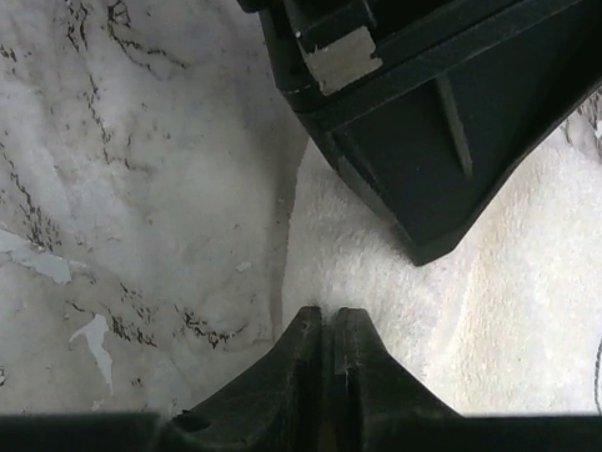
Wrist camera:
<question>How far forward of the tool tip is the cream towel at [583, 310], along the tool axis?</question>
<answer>Looks like 3.7 cm.</answer>
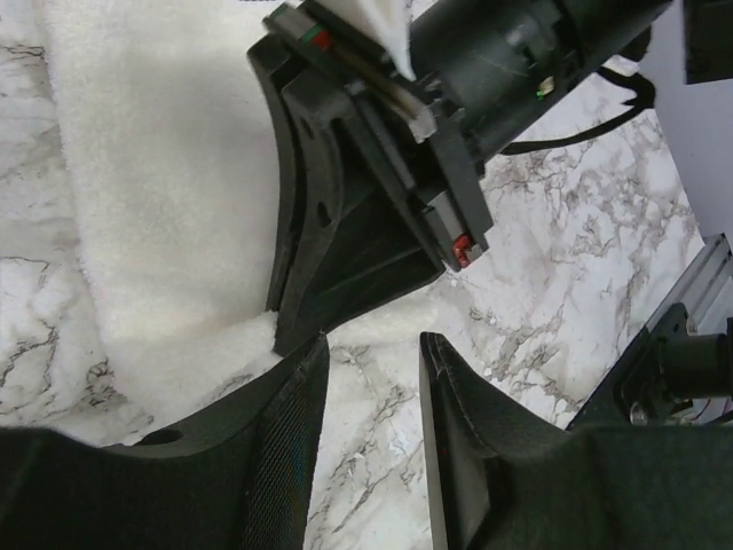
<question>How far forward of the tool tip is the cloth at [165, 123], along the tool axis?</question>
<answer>Looks like 12.5 cm.</answer>
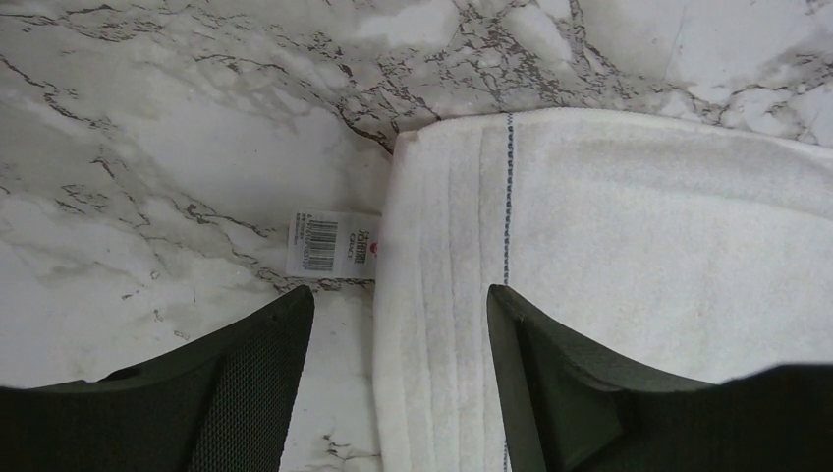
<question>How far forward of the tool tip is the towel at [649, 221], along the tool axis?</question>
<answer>Looks like 7.0 cm.</answer>
